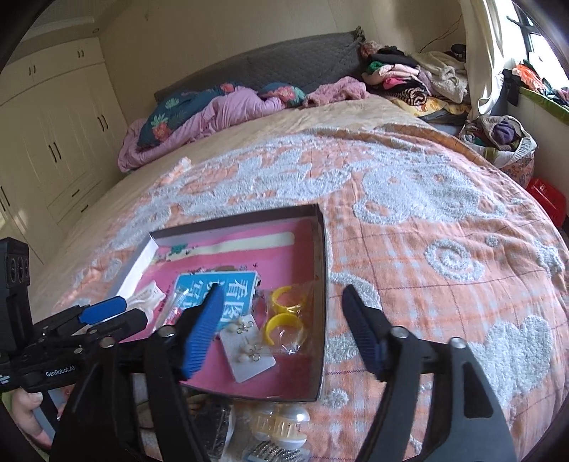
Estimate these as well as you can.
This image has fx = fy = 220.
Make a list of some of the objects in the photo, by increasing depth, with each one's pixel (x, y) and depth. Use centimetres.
1. white earring card: [247, 356]; 16.7 cm
2. yellow ring: [289, 319]; 18.5 cm
3. yellow ring: [278, 308]; 19.5 cm
4. blue card: [239, 287]; 24.4 cm
5. pink cardboard box: [300, 258]; 26.1 cm
6. folded clothes pile: [401, 81]; 101.4 cm
7. pink folded towel: [386, 68]; 102.7 cm
8. pink folded towel: [389, 82]; 106.5 cm
9. purple blanket: [242, 105]; 124.6 cm

